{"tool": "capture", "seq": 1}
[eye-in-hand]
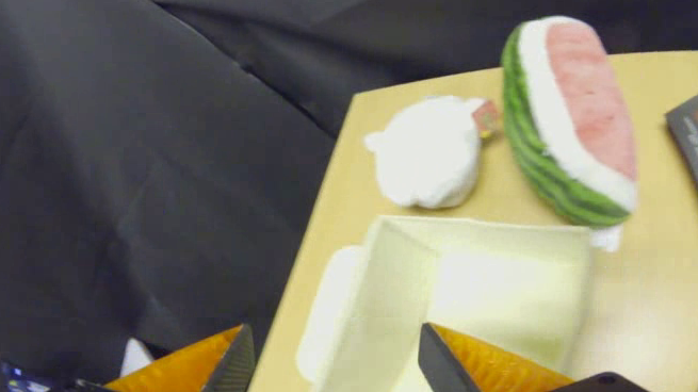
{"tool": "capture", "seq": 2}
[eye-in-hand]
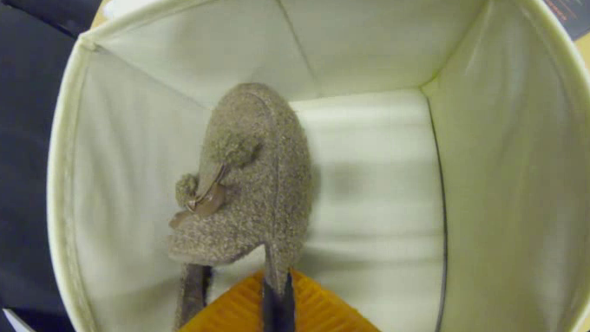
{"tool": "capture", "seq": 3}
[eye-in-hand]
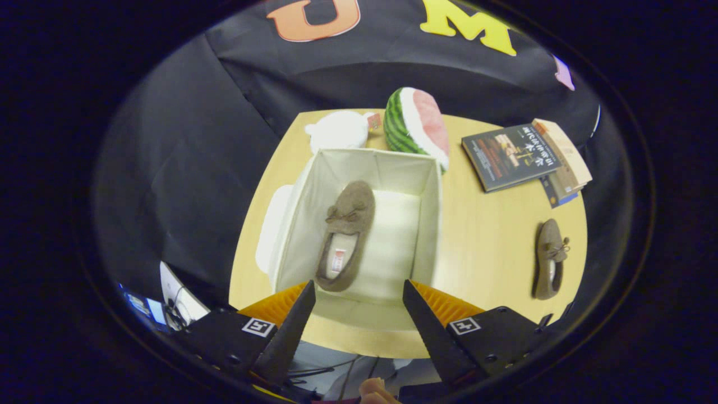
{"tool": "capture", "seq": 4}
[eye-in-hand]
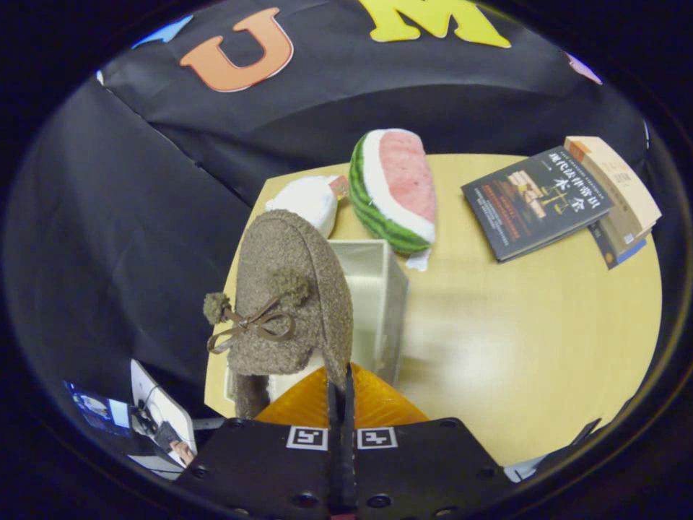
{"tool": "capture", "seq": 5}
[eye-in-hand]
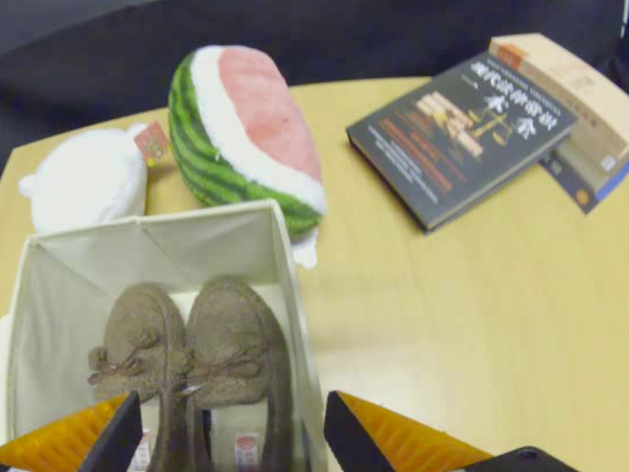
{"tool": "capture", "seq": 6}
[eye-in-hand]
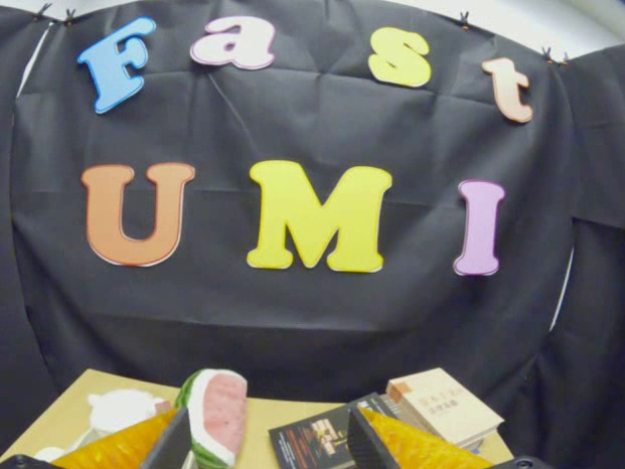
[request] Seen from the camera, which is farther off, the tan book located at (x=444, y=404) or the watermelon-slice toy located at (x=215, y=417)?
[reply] The tan book.
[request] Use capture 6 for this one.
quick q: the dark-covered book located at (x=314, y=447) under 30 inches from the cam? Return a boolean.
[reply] True
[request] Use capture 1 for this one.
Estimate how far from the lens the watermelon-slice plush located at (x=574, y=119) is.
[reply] ~11.0 inches.
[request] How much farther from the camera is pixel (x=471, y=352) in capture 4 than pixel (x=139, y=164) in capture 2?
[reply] 6.6 inches.
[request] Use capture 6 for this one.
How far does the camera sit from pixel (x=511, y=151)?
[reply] ~33.9 inches.
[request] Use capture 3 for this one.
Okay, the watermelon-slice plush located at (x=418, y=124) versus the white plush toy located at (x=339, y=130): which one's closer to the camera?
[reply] The watermelon-slice plush.
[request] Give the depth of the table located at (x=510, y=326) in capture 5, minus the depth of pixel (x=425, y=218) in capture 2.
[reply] 6.1 inches.
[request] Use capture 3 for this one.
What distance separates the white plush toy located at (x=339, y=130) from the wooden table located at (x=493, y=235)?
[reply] ~18.0 inches.
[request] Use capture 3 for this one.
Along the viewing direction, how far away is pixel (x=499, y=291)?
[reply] ~10.7 inches.
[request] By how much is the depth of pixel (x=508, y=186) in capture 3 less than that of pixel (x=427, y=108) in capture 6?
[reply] 20.2 inches.
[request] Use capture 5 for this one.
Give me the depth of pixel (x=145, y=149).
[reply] ~15.8 inches.
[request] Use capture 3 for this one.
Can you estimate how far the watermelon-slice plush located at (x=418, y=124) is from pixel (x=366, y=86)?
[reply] ~14.6 inches.
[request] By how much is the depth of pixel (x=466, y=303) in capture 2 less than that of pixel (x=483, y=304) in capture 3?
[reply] 4.8 inches.
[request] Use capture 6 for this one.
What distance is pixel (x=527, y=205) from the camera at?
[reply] ~34.8 inches.
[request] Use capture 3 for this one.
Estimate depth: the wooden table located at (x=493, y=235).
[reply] ~13.1 inches.
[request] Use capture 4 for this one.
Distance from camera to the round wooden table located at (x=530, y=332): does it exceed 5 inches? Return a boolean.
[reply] True
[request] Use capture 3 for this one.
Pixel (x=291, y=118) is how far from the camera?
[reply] ~27.7 inches.
